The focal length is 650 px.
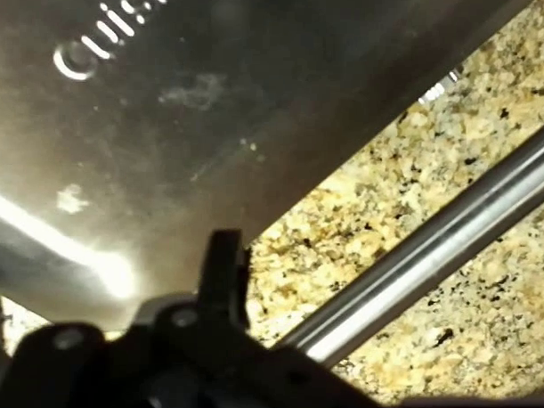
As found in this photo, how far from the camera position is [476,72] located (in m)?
0.41

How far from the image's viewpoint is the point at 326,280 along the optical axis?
18.22 inches

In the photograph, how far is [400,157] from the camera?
428 millimetres

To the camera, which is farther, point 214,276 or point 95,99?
point 95,99

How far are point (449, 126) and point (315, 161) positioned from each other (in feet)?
0.70

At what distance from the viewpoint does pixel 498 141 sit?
1.414 ft

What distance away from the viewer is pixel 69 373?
10.0 centimetres

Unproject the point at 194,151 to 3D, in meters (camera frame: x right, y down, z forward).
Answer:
(-0.026, -0.018, 0.224)

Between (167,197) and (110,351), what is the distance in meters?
0.12

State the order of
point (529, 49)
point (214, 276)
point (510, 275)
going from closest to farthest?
point (214, 276) → point (529, 49) → point (510, 275)

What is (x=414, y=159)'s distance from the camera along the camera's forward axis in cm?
43.1

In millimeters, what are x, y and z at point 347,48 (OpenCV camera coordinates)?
(26, -53, 220)

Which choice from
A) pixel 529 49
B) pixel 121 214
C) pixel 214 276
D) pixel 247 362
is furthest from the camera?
pixel 529 49

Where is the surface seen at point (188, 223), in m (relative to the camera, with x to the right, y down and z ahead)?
(-0.030, 0.007, 0.235)

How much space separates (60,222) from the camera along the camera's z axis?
0.22 meters

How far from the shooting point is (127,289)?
240mm

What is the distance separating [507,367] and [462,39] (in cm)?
39.4

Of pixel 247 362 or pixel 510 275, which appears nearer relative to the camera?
pixel 247 362

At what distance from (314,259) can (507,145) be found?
152 mm

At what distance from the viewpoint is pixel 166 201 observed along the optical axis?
0.752 feet

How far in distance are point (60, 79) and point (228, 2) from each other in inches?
2.23

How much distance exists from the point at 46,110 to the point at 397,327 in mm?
362

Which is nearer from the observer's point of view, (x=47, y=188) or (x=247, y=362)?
(x=247, y=362)
